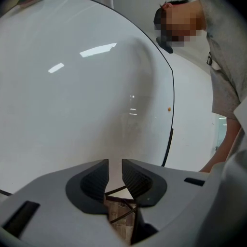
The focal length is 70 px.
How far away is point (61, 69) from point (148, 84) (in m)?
0.316

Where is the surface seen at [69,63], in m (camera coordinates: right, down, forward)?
(-0.119, -0.135, 0.110)

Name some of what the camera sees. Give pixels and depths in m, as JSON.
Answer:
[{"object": "board", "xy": [59, 96], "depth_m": 0.113}]

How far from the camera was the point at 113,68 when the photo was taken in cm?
18.1

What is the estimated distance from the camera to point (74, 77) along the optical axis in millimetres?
123

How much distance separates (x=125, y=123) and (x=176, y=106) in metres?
0.919

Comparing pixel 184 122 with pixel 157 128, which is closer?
pixel 157 128

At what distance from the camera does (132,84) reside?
0.769ft

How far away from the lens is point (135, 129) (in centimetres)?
26.5

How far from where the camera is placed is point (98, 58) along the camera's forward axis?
149mm

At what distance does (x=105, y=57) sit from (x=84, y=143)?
0.242 meters

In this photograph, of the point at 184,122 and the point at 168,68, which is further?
the point at 184,122

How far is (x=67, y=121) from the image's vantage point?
0.129 meters

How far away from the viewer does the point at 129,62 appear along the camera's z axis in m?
0.220

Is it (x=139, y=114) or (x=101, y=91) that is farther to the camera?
(x=139, y=114)

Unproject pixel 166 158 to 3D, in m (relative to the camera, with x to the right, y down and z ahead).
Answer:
(0.365, 0.295, 0.541)

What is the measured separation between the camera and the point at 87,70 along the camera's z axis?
0.138 meters

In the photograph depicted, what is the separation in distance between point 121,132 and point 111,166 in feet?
0.382
